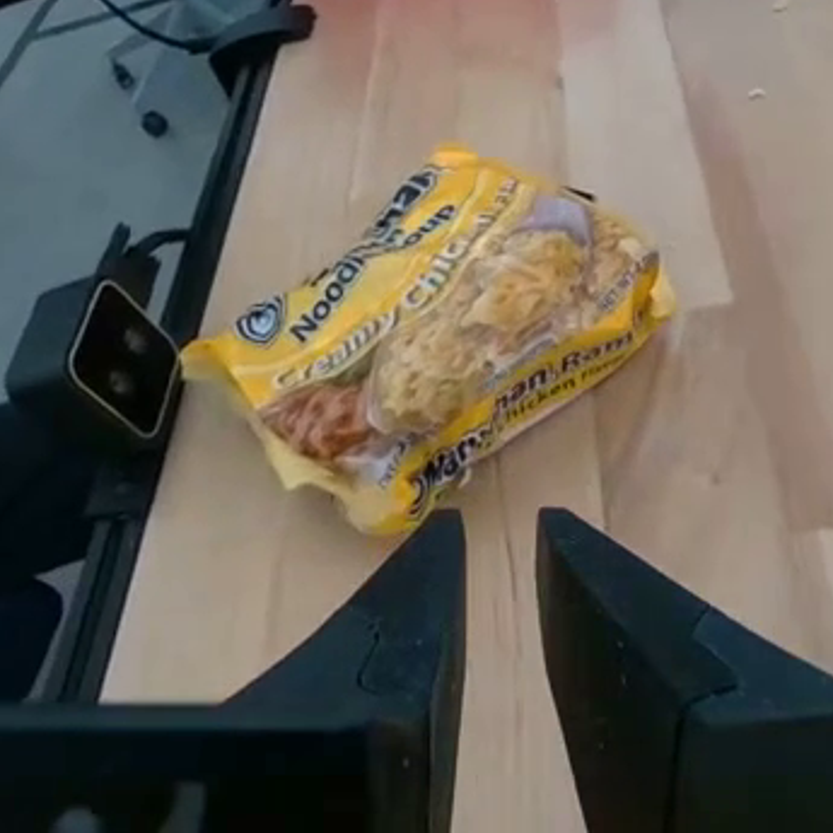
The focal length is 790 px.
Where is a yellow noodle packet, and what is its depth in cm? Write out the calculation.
Location: (496, 293)
Opposite edges: (269, 460), (598, 202)
Apparent size = sqrt((598 - 269)**2 + (460 - 202)**2) = 418 px
Real size ~ 12.4 cm
Distance from the camera = focal length * real size / apparent size = 790 * 12.4 / 418 = 23.4 cm
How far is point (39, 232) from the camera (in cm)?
196.6
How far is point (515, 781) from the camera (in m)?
0.183
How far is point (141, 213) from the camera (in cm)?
188.1
